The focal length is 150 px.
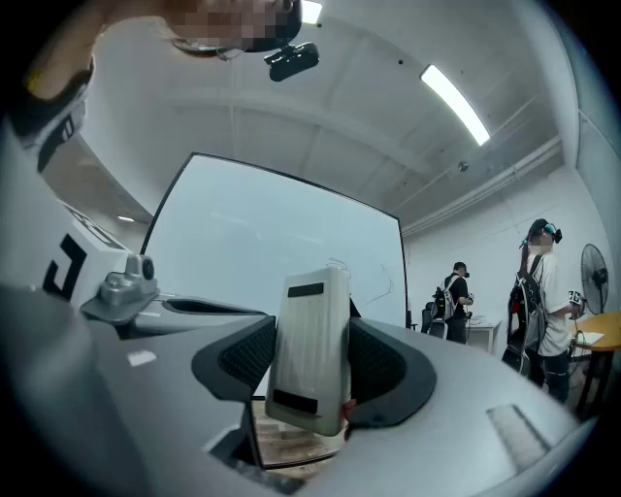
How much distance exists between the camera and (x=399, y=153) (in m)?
2.30

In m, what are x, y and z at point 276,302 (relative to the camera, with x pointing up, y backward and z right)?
(-0.196, -0.485, -0.127)

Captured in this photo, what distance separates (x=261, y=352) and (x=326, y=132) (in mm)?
2999

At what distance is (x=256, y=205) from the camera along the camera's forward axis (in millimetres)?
561

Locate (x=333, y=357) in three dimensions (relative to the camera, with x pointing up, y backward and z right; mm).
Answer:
(-66, -74, 12)

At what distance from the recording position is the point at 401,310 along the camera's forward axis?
0.68 metres

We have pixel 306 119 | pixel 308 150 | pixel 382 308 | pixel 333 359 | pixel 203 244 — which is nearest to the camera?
pixel 333 359

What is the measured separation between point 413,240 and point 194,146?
18.527 ft

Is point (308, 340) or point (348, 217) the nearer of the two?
point (308, 340)

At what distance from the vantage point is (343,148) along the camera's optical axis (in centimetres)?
246.9

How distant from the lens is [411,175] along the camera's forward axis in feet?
8.92

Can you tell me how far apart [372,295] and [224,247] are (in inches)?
25.56

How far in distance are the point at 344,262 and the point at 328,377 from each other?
1.915ft

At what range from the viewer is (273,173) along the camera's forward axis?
0.63 meters

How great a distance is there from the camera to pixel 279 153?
2.75 meters

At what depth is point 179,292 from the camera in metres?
0.37

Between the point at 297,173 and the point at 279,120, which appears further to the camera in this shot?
the point at 297,173

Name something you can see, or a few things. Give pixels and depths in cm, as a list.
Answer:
- eraser (309, 339): 8.4 cm
